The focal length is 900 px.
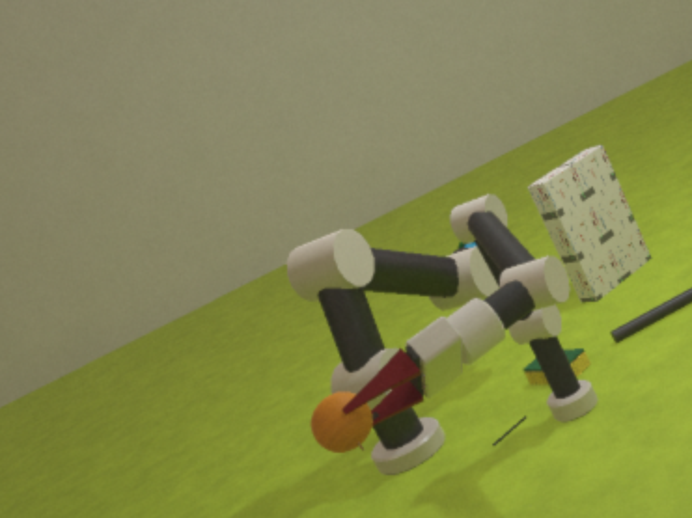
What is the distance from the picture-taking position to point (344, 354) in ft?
5.010

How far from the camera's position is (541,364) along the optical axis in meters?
1.369

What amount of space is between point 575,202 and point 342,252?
584 millimetres

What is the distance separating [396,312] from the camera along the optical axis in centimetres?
261.4

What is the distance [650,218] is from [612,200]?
1.300 ft

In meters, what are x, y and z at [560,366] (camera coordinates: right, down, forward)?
(0.333, 0.166, 1.359)

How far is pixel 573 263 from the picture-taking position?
182.7 centimetres

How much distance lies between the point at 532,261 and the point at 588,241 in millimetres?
813

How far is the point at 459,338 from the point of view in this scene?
3.249 feet

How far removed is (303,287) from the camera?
1.540 m

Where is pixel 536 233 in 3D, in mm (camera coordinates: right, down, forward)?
(576, -78, 2669)

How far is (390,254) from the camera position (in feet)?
5.217

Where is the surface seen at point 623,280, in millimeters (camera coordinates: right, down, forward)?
(596, 44, 1863)

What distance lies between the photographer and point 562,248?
72.18 inches

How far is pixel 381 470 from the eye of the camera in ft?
5.055
